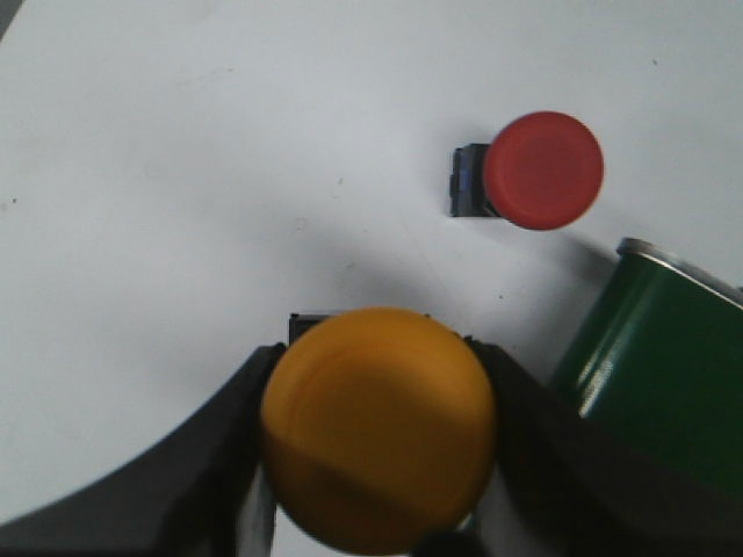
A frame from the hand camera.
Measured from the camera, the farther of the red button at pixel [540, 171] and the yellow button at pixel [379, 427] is the red button.
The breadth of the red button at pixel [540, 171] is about 0.036 meters.
